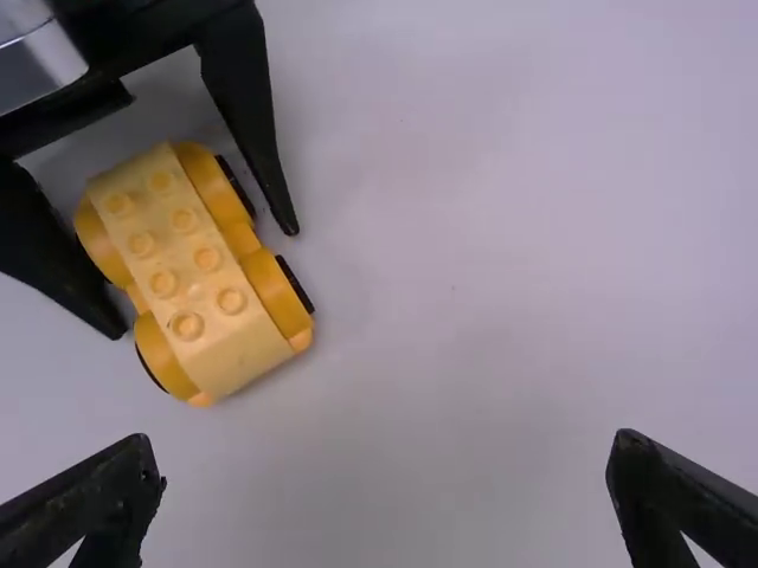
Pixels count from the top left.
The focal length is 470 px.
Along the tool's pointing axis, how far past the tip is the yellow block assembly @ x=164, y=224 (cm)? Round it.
It's 8 cm.
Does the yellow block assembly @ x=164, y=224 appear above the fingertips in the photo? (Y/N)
Y.
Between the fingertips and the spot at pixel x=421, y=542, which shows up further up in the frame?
In the frame, the fingertips appear further up.
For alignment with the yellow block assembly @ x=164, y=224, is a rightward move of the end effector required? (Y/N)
N
